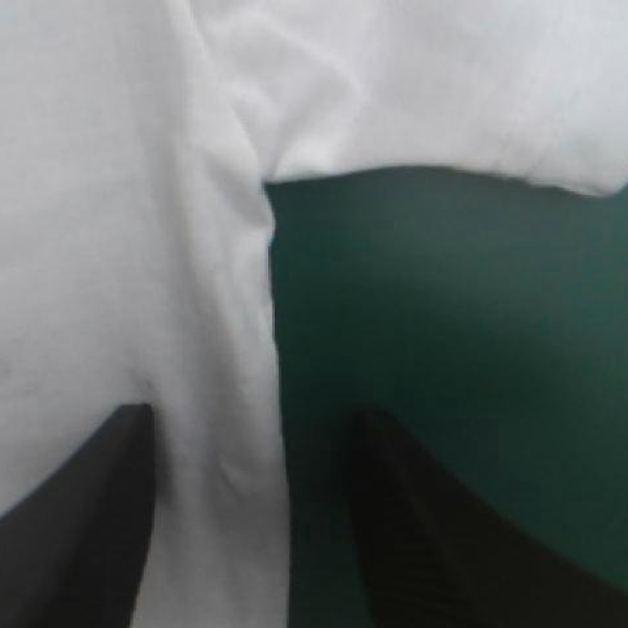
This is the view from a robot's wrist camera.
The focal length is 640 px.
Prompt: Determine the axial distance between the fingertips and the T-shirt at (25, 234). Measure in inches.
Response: Approximately 0.4in

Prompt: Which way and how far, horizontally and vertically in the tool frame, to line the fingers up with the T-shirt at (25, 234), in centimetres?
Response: Left by 4.1cm, up by 4.0cm

